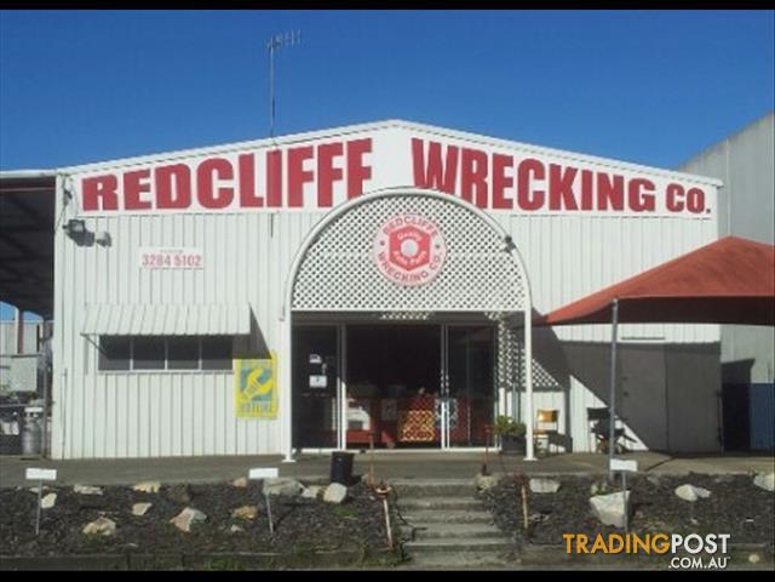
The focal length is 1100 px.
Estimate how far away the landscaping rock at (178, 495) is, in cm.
1281.2
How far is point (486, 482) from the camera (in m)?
13.367
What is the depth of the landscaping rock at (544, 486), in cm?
1307.0
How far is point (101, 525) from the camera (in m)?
11.523
